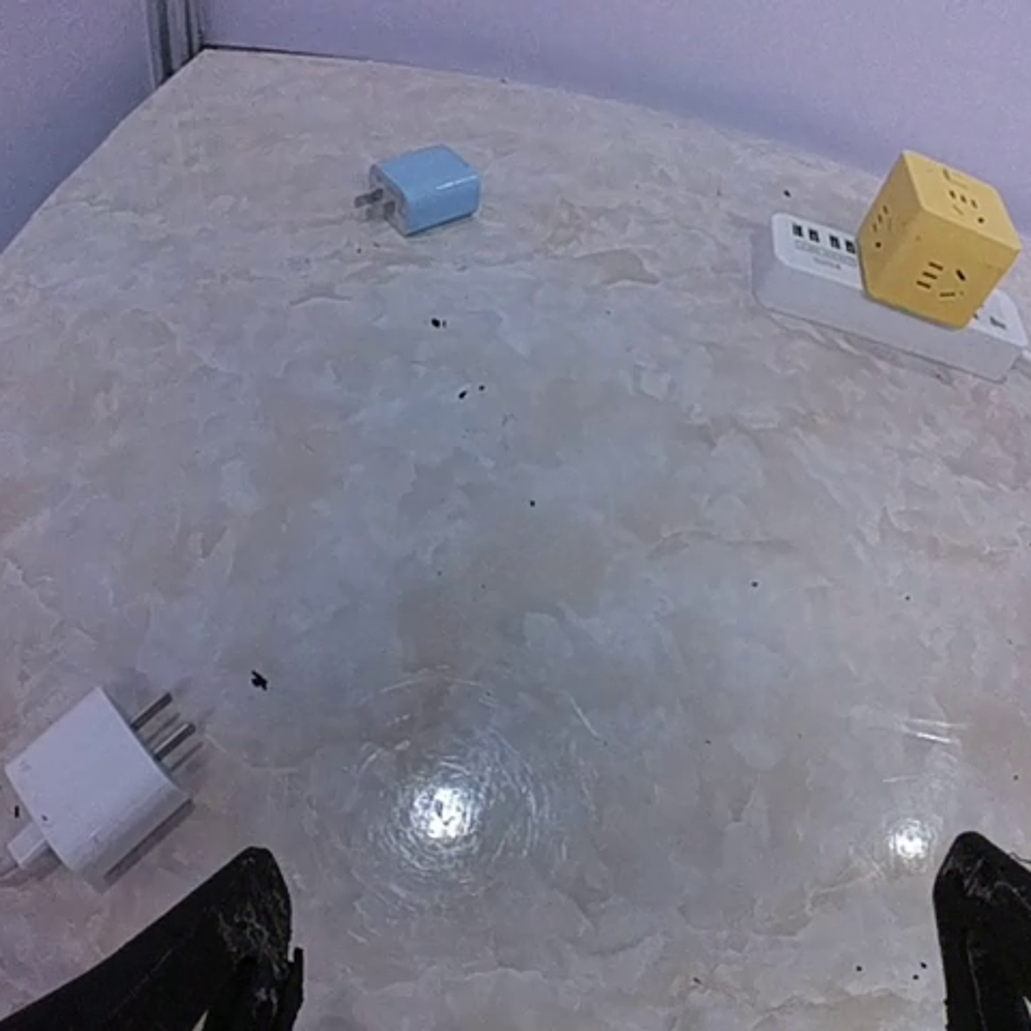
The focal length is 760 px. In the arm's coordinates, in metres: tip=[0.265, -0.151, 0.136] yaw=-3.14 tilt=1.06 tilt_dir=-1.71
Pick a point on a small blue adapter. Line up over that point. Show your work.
Small blue adapter: pixel (424, 187)
Going straight down, the gripper lands at: (504, 928)
Offset right in the picture ≈ -0.060 m
Offset up in the picture ≈ 0.310 m
Picture right, in the arm's axes = (cos(yaw), sin(yaw)) = (cos(-3.14), sin(-3.14)) = (-1.000, -0.002)
Picture up, in the arm's axes = (-sin(yaw), cos(yaw)) = (0.002, -1.000)
Move = offset right × picture right + offset up × picture up = -0.060 × (-1.000, -0.002) + 0.310 × (0.002, -1.000) = (0.061, -0.310) m
Target = tip + move = (0.265, -0.151) + (0.061, -0.310) = (0.326, -0.461) m
Length of the move = √(0.061² + (-0.310)²) = 0.316 m
Lined up to begin with (within 0.02 m)? 0.316 ≥ 0.02, so no
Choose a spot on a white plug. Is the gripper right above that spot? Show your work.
White plug: pixel (95, 789)
Going straight down, the gripper lands at: (504, 928)
Offset right in the picture ≈ -0.121 m
Offset up in the picture ≈ 0.023 m
Picture right, in the arm's axes = (cos(yaw), sin(yaw)) = (cos(-3.14), sin(-3.14)) = (-1.000, -0.002)
Picture up, in the arm's axes = (-sin(yaw), cos(yaw)) = (0.002, -1.000)
Move = offset right × picture right + offset up × picture up = -0.121 × (-1.000, -0.002) + 0.023 × (0.002, -1.000) = (0.121, -0.023) m
Target = tip + move = (0.265, -0.151) + (0.121, -0.023) = (0.386, -0.174) m
Length of the move = √(0.121² + (-0.023)²) = 0.123 m
Lined up (within 0.02 m)? 0.123 ≥ 0.02, so no
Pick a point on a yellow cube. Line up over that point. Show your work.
Yellow cube: pixel (935, 237)
Going straight down, the gripper lands at: (504, 928)
Offset right in the picture ≈ 0.173 m
Offset up in the picture ≈ 0.268 m
Picture right, in the arm's axes = (cos(yaw), sin(yaw)) = (cos(-3.14), sin(-3.14)) = (-1.000, -0.002)
Picture up, in the arm's axes = (-sin(yaw), cos(yaw)) = (0.002, -1.000)
Move = offset right × picture right + offset up × picture up = 0.173 × (-1.000, -0.002) + 0.268 × (0.002, -1.000) = (-0.172, -0.268) m
Target = tip + move = (0.265, -0.151) + (-0.172, -0.268) = (0.093, -0.419) m
Length of the move = √((-0.172)² + (-0.268)²) = 0.318 m
Lined up to begin with (within 0.02 m)? 0.318 ≥ 0.02, so no
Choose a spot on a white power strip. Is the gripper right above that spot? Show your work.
White power strip: pixel (806, 269)
Going straight down, the gripper lands at: (504, 928)
Offset right in the picture ≈ 0.131 m
Offset up in the picture ≈ 0.287 m
Picture right, in the arm's axes = (cos(yaw), sin(yaw)) = (cos(-3.14), sin(-3.14)) = (-1.000, -0.002)
Picture up, in the arm's axes = (-sin(yaw), cos(yaw)) = (0.002, -1.000)
Move = offset right × picture right + offset up × picture up = 0.131 × (-1.000, -0.002) + 0.287 × (0.002, -1.000) = (-0.130, -0.287) m
Target = tip + move = (0.265, -0.151) + (-0.130, -0.287) = (0.135, -0.438) m
Length of the move = √((-0.130)² + (-0.287)²) = 0.315 m
Lined up (within 0.02 m)? 0.315 ≥ 0.02, so no
